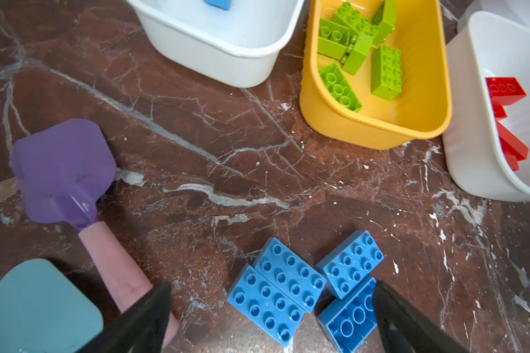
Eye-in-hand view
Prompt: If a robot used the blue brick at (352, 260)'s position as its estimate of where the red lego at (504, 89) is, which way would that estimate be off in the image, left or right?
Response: Left

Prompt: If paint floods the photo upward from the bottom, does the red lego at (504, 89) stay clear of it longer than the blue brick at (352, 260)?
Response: Yes

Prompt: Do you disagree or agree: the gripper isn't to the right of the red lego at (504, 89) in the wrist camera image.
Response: Agree

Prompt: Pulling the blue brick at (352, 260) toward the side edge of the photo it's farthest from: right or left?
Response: Left

